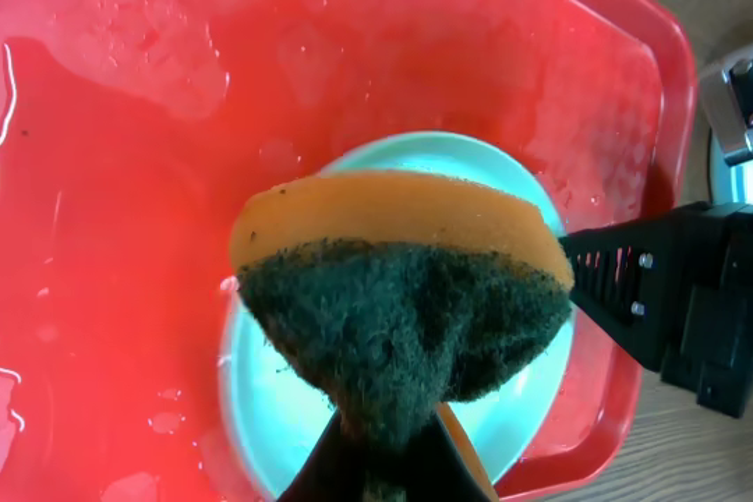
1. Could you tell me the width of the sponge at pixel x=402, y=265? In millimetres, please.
50 millimetres
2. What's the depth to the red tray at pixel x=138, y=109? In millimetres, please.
Looks like 154 millimetres.
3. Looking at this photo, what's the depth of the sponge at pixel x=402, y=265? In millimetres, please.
Estimated at 70 millimetres.
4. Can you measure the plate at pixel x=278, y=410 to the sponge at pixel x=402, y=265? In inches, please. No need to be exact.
6 inches
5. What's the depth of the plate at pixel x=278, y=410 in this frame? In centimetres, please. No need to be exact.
About 19 centimetres from the camera.
